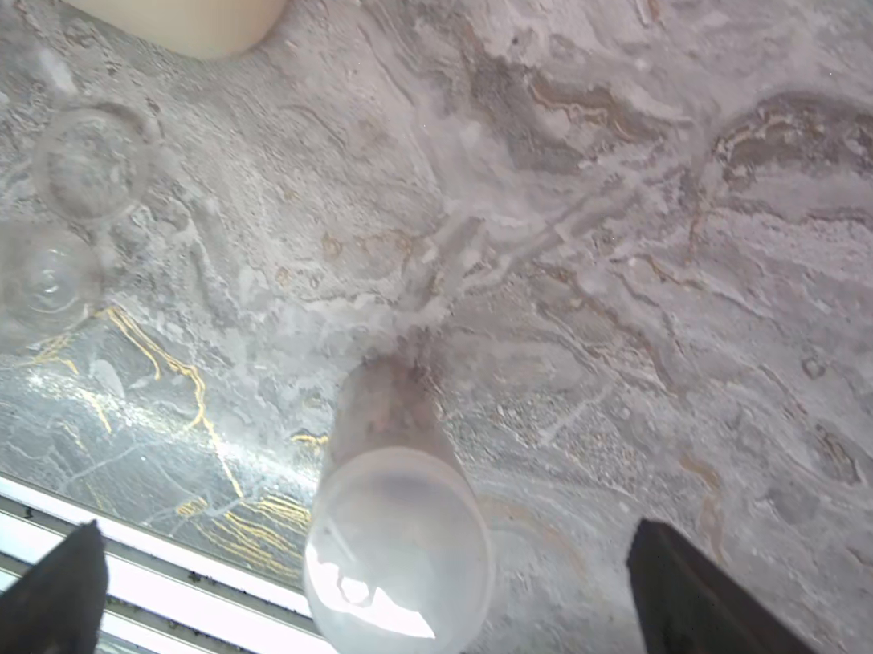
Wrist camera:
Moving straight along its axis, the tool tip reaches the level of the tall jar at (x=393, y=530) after 4 centimeters.
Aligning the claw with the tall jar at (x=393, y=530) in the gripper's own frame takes 1 centimeter right and 5 centimeters down.
